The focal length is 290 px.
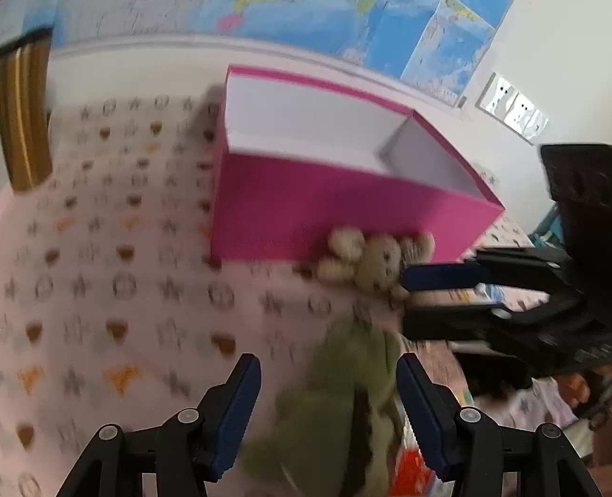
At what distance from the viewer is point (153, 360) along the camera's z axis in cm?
16.3

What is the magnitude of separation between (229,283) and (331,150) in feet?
0.956

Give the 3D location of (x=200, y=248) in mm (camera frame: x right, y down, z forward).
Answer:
(-92, -1, 242)

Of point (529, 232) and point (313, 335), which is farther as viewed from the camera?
point (529, 232)

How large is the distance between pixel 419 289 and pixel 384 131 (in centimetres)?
34.1

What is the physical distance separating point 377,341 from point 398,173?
35.8 cm

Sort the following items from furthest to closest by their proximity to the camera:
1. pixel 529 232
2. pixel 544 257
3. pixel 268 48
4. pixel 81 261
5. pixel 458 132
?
pixel 529 232 > pixel 458 132 > pixel 268 48 > pixel 81 261 > pixel 544 257

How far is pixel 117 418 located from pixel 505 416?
32.3 cm

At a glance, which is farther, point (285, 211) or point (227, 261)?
point (227, 261)

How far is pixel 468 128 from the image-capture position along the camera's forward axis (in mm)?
483

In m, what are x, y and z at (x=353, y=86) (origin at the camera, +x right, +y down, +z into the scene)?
(0.068, -0.257, 0.402)

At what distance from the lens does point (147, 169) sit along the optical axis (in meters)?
0.301

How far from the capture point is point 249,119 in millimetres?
378

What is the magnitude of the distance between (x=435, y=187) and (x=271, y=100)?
260 millimetres

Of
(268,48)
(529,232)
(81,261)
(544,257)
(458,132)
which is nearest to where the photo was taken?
(544,257)

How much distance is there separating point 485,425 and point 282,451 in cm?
10.2

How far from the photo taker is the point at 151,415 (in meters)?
0.137

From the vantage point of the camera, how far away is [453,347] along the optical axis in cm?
19.5

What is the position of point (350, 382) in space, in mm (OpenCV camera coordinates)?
(23, 70, 141)

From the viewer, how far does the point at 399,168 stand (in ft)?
1.474

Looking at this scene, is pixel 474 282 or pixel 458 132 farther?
pixel 458 132

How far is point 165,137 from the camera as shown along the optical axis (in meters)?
0.350

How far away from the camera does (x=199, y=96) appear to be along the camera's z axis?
35.1cm
